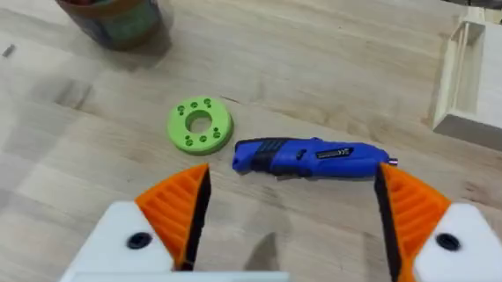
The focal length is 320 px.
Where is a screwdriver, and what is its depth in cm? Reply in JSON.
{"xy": [308, 158], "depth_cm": 41.0}
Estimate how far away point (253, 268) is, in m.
0.397
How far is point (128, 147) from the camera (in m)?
0.459
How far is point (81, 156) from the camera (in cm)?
45.3
